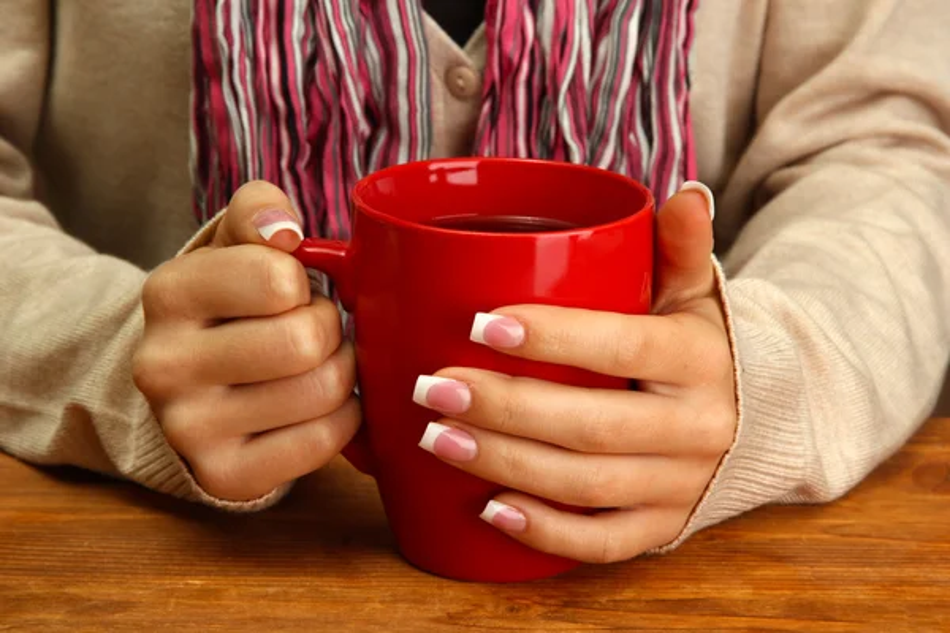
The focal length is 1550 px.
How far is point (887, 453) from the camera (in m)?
0.562
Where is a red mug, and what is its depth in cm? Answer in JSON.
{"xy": [440, 307], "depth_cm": 43.2}
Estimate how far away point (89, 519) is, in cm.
51.5
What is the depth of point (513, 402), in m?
0.433
